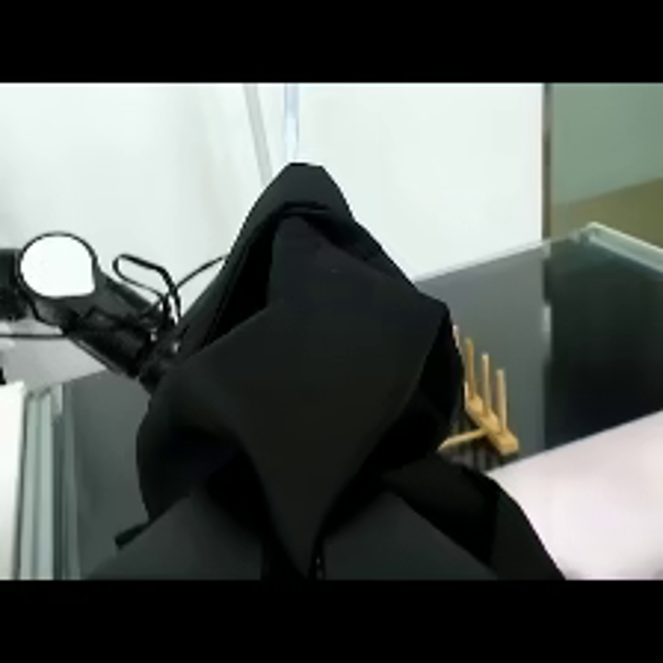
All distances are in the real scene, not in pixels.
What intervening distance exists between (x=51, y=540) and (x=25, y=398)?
380mm

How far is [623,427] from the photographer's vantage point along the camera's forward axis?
71.0 cm

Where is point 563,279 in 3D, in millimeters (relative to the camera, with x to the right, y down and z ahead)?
(431, -138, 1060)

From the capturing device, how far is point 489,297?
3.450 ft

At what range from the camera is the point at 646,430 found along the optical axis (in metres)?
0.699

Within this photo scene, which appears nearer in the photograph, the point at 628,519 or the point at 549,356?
the point at 628,519

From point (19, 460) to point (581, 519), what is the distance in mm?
667

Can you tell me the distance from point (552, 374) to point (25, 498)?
0.652 metres

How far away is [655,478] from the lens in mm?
637

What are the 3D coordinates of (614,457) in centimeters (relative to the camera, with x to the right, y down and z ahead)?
(32.2, 8.8, 67.1)

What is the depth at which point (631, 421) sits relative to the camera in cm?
71.6

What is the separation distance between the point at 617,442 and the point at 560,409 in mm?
77

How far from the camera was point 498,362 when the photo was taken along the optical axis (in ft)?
2.860

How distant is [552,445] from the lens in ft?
2.312

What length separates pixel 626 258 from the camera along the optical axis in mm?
1084

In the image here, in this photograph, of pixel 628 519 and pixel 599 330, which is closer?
pixel 628 519

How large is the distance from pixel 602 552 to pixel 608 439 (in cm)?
16.0

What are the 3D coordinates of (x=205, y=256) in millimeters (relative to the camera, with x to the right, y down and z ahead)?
(-136, -186, 1125)

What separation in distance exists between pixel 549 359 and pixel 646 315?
0.569ft

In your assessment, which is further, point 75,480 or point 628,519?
point 75,480

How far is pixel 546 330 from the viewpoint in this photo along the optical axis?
92.6 cm
